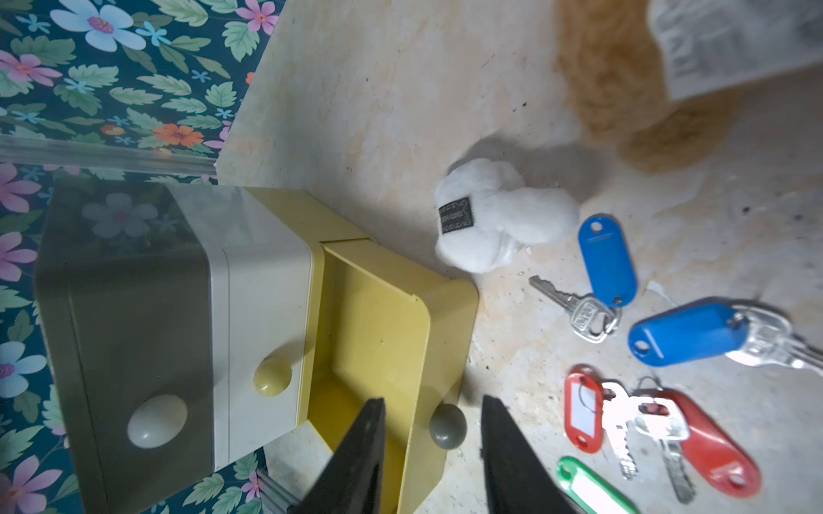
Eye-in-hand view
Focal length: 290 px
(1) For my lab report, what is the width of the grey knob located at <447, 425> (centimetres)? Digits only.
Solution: 2.7
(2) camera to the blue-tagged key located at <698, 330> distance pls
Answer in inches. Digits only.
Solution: 5.5
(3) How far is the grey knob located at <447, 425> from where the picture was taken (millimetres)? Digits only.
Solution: 212
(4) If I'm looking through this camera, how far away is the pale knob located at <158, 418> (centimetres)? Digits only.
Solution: 18.7
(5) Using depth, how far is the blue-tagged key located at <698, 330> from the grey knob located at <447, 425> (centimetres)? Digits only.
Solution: 16.1
